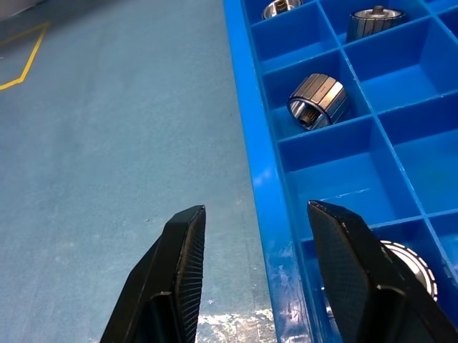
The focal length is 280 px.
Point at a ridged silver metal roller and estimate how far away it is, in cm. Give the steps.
Location: (318, 103)
Edge pixels: (299, 120), (340, 83)
Span in pixels = sqrt((340 - 299)^2 + (120 - 83)^2) = 55 px
True span: about 3.4 cm
Distance from the camera = focal length * true span / span in pixels = 280 * 3.4 / 55 = 17.3 cm
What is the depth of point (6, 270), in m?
0.26
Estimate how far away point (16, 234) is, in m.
0.28
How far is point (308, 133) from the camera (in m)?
0.16
